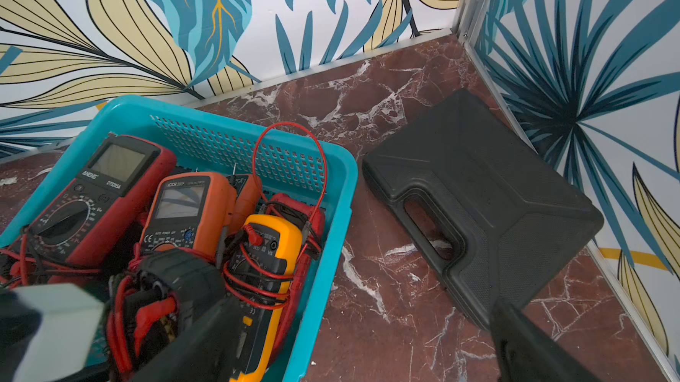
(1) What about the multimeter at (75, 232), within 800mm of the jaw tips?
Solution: Yes.
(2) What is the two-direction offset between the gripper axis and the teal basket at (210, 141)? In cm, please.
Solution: 21.0cm left and 4.4cm down.
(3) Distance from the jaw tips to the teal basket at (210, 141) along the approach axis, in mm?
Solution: About 267mm.
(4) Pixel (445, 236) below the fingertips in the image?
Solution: No.
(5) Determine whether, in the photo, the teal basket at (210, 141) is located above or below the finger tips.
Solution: Above.
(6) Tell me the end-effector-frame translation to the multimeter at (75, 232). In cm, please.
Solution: 29.2cm left, 8.6cm down and 14.0cm forward.
